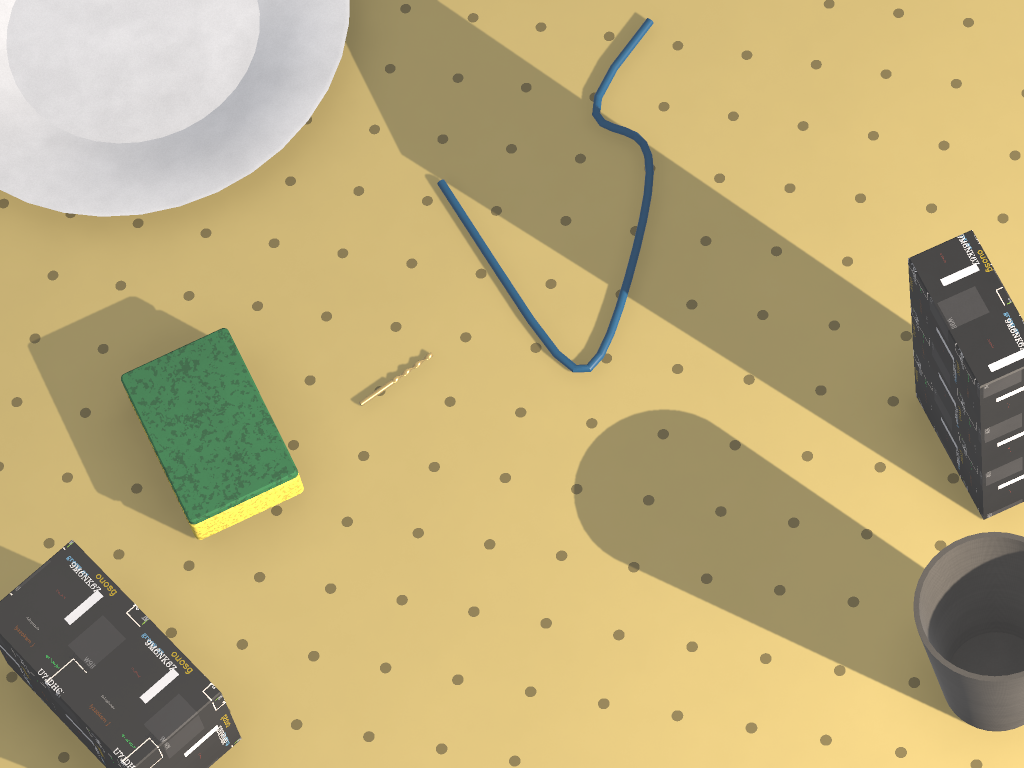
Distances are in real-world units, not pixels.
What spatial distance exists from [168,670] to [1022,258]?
1.803ft

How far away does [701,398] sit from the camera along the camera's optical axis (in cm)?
259.8

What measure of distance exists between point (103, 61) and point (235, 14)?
0.276 ft

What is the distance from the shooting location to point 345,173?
8.810ft

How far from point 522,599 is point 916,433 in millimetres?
243

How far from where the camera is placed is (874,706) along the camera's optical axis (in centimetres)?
250.6

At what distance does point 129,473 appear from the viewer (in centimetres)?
261.5

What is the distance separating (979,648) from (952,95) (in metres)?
0.352

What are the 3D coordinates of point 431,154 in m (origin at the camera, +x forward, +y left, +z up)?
(2.685, 0.048, 0.136)

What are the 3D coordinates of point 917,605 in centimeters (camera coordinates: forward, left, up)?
(241.4, -21.6, -11.8)

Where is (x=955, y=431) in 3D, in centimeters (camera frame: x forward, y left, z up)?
(251.2, -24.5, -2.6)

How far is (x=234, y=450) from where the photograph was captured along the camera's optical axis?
258.3 centimetres

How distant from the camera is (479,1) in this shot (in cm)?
272.6

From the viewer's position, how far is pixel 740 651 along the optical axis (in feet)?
8.294

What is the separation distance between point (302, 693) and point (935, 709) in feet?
1.160

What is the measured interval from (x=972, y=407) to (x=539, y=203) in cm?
34.6

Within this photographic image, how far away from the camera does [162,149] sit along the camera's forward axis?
2697 mm

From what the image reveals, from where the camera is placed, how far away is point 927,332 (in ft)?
8.090
